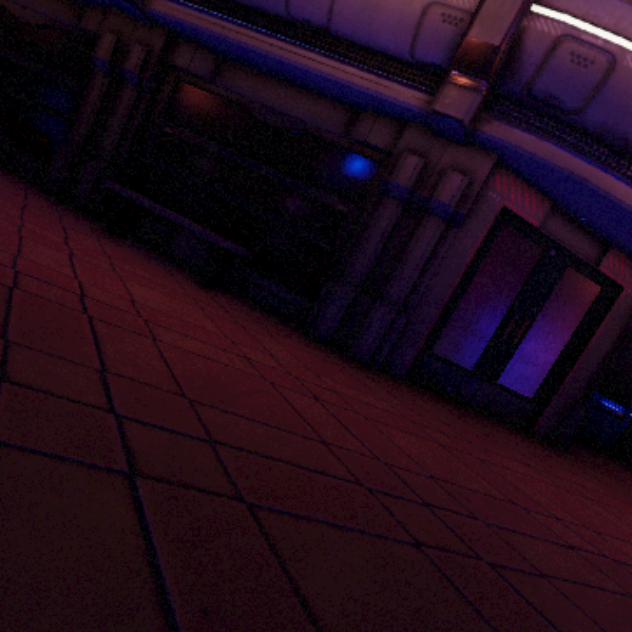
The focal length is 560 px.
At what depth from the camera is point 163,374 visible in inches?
113

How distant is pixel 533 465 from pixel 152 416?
5.19 metres

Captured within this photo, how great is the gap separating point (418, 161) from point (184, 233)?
11.1ft

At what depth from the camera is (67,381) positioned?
2.14m

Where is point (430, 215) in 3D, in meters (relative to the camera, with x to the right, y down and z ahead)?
(1.36, -1.21, 7.42)

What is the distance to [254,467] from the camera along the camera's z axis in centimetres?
229

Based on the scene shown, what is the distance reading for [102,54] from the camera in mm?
8474

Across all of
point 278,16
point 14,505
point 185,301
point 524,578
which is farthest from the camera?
point 278,16

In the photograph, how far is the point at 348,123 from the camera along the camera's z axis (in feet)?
26.3

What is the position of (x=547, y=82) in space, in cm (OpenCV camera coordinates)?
(236, -241, 657)

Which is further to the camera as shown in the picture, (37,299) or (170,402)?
(37,299)

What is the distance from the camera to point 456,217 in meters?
7.35

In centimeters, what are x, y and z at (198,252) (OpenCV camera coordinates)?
(-179, -92, 822)

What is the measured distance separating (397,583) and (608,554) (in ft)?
9.14

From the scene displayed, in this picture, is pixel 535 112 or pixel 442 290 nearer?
pixel 535 112

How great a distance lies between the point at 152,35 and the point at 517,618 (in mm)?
8785

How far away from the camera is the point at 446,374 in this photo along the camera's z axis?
27.2 feet

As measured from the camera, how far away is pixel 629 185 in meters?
6.97

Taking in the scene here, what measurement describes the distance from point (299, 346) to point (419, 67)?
3.62 m

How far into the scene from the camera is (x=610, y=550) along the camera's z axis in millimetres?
4174

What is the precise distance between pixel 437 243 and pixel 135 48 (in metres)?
5.25

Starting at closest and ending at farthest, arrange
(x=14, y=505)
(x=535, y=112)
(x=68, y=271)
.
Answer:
(x=14, y=505), (x=68, y=271), (x=535, y=112)

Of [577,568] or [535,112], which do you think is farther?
[535,112]
